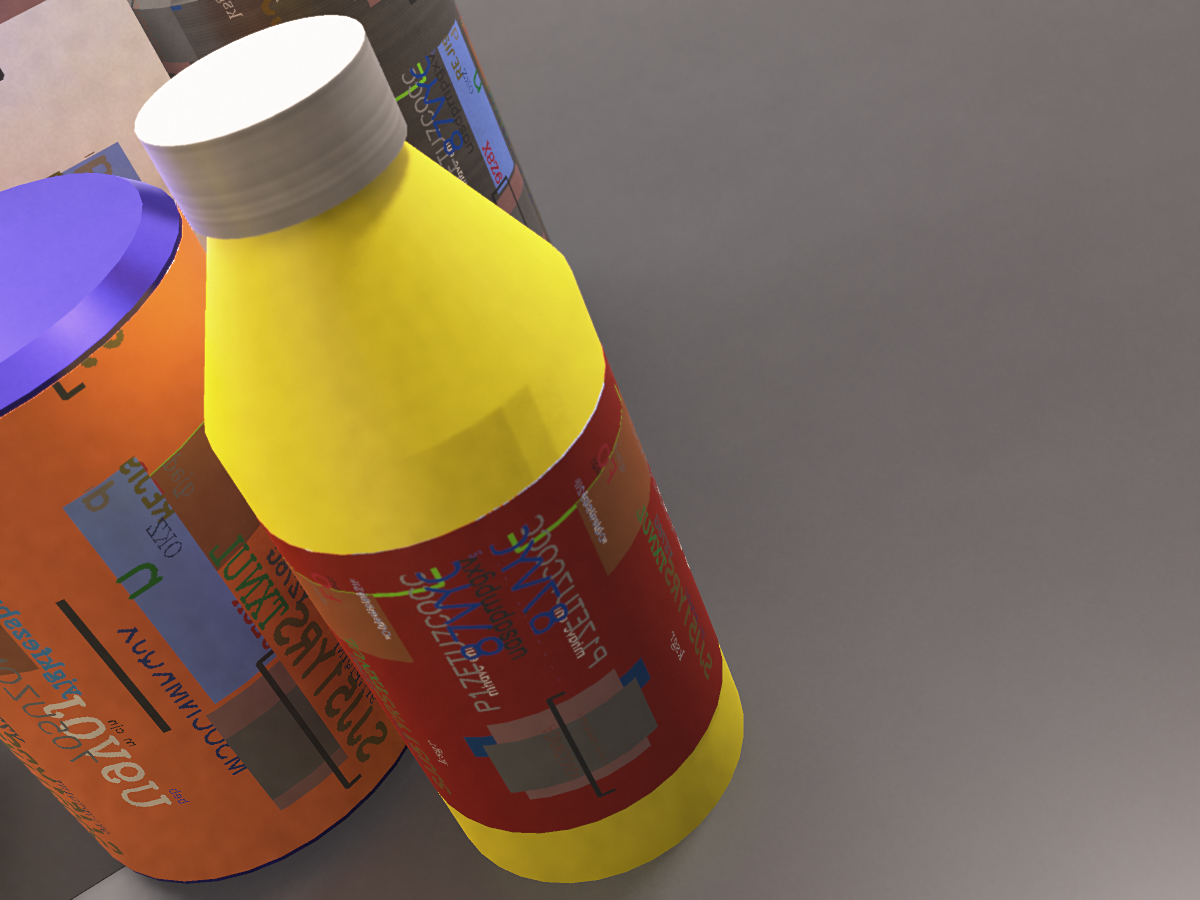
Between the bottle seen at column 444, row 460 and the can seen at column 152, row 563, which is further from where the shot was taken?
the can
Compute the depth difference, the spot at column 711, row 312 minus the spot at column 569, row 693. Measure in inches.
roughly 5.5 inches
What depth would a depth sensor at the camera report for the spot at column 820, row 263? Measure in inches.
roughly 13.3 inches
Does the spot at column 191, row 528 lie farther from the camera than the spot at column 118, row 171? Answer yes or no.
no
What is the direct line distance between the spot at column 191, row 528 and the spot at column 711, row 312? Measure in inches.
roughly 6.5 inches
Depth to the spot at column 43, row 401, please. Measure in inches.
roughly 7.3 inches
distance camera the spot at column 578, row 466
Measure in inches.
roughly 7.2 inches
